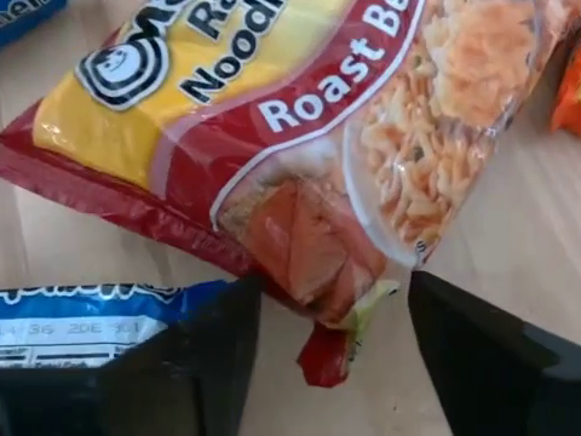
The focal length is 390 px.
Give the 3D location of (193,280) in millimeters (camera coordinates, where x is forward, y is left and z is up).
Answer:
(129, 32, -20)

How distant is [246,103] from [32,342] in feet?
0.284

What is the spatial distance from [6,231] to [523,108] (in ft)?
0.599

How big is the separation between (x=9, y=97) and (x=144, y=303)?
10.4 cm

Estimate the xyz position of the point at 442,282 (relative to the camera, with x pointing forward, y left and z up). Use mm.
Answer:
(95, -37, -16)

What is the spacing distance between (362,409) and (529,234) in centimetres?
7.5

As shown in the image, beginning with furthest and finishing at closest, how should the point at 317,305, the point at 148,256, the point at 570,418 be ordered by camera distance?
the point at 148,256
the point at 317,305
the point at 570,418

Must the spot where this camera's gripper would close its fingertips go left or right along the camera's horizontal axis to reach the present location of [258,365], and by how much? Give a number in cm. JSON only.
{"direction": "left", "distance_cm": 2.2}

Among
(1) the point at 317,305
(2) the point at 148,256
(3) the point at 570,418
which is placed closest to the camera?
(3) the point at 570,418

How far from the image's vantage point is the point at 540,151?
0.125 meters

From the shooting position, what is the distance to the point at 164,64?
0.303 feet

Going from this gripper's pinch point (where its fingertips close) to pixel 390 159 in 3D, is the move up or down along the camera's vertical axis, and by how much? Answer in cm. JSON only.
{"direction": "up", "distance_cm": 3.2}

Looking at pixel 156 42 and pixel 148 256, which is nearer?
pixel 156 42

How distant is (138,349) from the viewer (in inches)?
2.50

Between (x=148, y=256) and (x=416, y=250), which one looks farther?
(x=148, y=256)

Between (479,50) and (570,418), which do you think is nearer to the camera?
(570,418)

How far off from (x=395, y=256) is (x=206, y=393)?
50 millimetres

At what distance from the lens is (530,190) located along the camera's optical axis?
0.123m

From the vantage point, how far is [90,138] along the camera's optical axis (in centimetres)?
9.4

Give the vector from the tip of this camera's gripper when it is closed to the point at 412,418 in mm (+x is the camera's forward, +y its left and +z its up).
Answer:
(6, -24, -41)

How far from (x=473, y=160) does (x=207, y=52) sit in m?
0.071

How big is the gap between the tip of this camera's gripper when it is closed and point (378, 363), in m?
0.031

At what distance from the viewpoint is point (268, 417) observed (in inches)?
4.70

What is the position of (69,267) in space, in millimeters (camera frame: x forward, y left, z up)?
(134, 75, -17)

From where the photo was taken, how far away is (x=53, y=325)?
107mm

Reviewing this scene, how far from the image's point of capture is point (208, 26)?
0.094 metres

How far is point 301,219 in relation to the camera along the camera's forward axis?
8.5 cm
